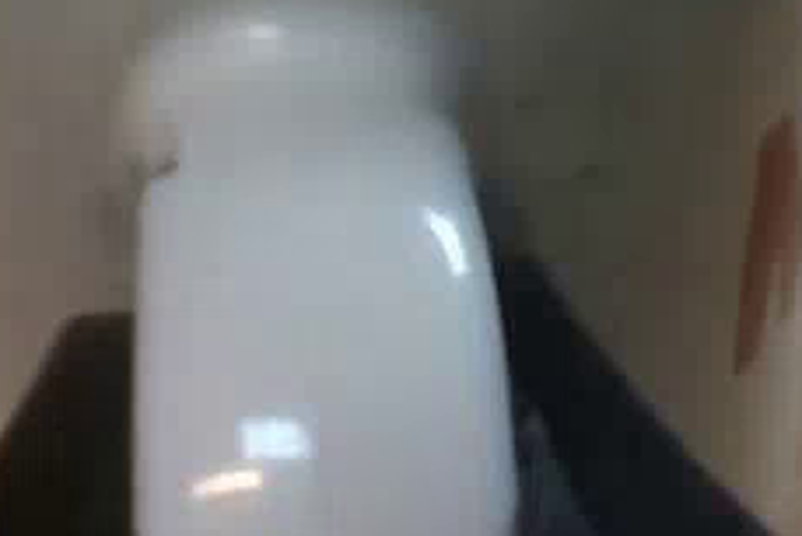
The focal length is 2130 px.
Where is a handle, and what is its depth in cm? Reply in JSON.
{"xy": [323, 450], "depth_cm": 8.9}
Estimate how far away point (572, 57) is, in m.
0.118
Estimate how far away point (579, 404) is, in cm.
9.4
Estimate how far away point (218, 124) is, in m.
0.105
